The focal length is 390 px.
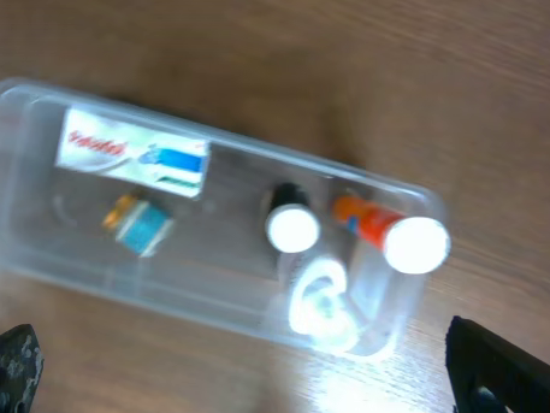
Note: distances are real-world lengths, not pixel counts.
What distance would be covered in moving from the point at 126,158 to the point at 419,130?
0.859ft

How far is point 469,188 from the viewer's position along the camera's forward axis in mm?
385

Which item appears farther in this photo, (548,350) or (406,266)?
(548,350)

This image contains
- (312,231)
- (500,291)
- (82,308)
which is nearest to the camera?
(312,231)

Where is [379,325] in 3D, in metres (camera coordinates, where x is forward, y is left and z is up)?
(0.399, -0.101, -0.117)

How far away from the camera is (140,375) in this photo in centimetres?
38.4

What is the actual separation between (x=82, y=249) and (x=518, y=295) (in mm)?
424

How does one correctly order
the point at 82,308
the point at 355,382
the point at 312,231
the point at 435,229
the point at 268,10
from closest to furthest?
the point at 355,382 → the point at 435,229 → the point at 312,231 → the point at 268,10 → the point at 82,308

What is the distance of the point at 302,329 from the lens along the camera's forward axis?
28.3cm

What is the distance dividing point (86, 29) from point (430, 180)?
34.3cm

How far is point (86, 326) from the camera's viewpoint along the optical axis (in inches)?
14.58

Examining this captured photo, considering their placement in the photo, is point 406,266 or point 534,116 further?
point 534,116

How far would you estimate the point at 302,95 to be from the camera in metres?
0.36

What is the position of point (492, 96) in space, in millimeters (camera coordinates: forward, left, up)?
(374, -194, 99)

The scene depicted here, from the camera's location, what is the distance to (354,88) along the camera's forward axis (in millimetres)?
361

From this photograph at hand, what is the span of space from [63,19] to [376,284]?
1.248ft

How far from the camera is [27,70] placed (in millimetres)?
329

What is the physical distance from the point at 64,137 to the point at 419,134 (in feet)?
1.03

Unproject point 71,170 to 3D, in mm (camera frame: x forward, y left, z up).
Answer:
(346, 191, 34)

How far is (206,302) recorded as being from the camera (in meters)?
0.38

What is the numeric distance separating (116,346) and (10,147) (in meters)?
0.22

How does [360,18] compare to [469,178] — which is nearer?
[360,18]

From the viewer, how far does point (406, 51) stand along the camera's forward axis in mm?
361
